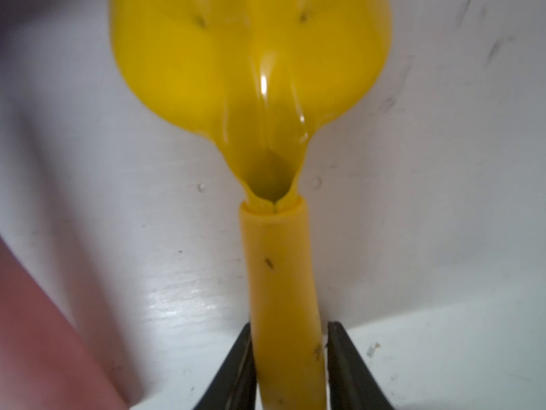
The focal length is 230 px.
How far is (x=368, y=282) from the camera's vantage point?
92 millimetres

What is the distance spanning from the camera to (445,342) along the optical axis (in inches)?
3.96

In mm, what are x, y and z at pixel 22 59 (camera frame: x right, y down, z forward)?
(-66, -36, 65)

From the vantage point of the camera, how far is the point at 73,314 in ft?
0.291

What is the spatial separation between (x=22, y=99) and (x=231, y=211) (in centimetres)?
6.3

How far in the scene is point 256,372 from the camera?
80mm

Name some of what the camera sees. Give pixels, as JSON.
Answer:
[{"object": "yellow scoop shovel", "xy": [278, 277]}]

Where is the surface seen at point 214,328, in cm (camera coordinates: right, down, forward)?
(-2.3, 4.7, 9.6)

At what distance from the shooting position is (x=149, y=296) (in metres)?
0.089

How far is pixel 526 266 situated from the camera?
0.090 m

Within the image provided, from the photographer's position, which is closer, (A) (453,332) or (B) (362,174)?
(B) (362,174)

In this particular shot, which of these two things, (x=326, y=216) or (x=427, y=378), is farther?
(x=427, y=378)

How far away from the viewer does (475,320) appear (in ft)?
0.319

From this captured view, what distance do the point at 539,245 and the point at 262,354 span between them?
0.118 m

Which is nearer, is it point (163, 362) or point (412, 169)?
point (412, 169)

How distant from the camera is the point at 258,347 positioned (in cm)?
6.8

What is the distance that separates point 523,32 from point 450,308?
98 mm
